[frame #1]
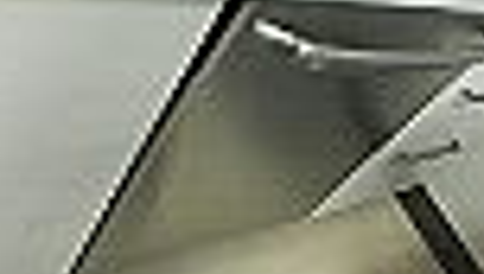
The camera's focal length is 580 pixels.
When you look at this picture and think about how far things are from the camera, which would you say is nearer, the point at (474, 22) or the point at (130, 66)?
The point at (130, 66).
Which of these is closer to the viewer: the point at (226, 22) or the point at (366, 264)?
The point at (226, 22).
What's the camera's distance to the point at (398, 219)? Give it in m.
Roughly 1.789 metres.
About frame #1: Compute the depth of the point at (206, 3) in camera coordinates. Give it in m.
Roughly 0.586 metres.
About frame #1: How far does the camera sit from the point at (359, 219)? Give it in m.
Roughly 1.708 metres.
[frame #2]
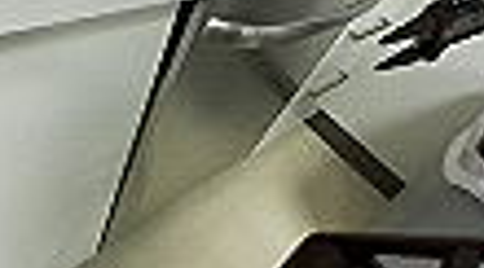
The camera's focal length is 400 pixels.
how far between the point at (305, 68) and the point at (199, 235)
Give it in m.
Roughly 0.593 metres.
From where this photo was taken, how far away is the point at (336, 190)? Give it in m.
Roughly 1.605 metres.
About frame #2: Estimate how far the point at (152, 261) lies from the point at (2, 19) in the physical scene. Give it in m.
Roughly 0.938 metres.
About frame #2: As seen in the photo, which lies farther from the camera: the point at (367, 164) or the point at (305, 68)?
The point at (367, 164).
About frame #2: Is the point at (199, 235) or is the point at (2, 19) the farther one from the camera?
The point at (199, 235).
